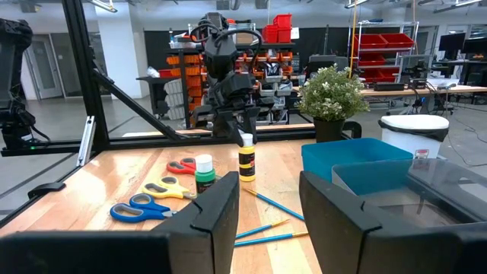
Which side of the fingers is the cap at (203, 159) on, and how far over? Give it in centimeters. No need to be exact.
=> 8 centimeters left
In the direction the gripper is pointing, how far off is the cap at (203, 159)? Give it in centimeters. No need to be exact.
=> 26 centimeters
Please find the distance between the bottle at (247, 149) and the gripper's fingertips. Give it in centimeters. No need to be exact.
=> 39 centimeters
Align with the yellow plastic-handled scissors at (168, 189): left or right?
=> left
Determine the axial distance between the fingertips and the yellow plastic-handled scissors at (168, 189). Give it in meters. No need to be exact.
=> 0.33 meters
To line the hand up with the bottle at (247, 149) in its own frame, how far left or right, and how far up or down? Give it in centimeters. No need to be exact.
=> 1 centimeter left, then 14 centimeters down
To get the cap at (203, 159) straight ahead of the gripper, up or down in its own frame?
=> down
